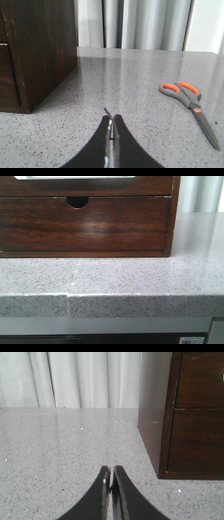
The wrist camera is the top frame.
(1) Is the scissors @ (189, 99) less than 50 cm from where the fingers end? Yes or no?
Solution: yes
